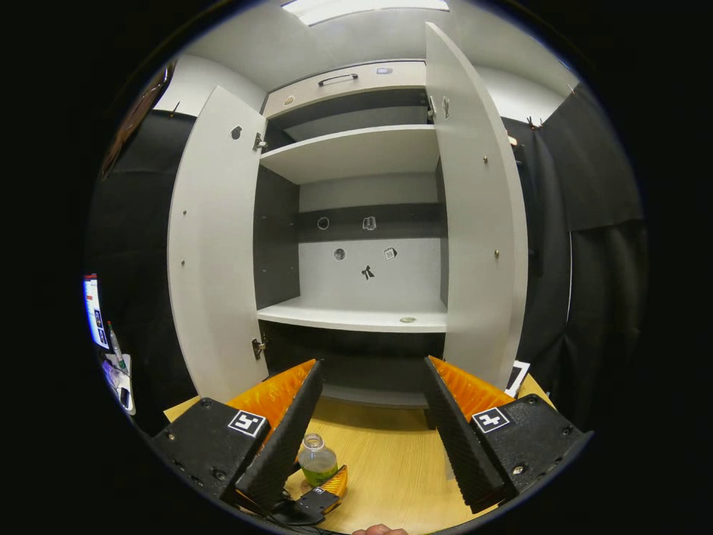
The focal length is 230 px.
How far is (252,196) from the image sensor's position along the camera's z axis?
1.715 feet

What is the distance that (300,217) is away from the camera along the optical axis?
2.652 ft

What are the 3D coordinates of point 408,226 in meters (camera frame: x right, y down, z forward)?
(0.165, -0.153, 0.706)

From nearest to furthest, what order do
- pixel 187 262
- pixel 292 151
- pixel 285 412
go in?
pixel 285 412 < pixel 187 262 < pixel 292 151

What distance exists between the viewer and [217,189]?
1.301ft

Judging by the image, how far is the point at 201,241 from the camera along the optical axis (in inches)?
14.83

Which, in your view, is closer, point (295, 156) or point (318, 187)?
point (295, 156)

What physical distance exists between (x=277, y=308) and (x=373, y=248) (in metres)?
0.375

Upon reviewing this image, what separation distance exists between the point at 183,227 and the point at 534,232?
1.137 metres

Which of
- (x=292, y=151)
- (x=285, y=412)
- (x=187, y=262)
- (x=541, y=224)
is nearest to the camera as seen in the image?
(x=285, y=412)

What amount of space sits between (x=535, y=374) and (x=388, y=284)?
3.217ft

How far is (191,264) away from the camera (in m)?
0.354

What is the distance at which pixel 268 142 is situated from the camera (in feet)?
1.717

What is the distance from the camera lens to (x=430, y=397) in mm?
110

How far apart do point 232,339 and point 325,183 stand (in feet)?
2.152

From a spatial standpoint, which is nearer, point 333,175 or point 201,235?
point 201,235

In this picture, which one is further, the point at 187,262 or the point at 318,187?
the point at 318,187

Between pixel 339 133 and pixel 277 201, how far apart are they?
12.62 inches

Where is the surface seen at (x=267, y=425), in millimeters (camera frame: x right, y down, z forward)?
(-38, 72, 63)

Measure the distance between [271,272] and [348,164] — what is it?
0.426 m

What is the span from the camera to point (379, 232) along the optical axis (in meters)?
0.736

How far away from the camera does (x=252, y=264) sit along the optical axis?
55.2 cm

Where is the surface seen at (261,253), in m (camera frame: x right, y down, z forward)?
(-0.265, -0.048, 0.591)
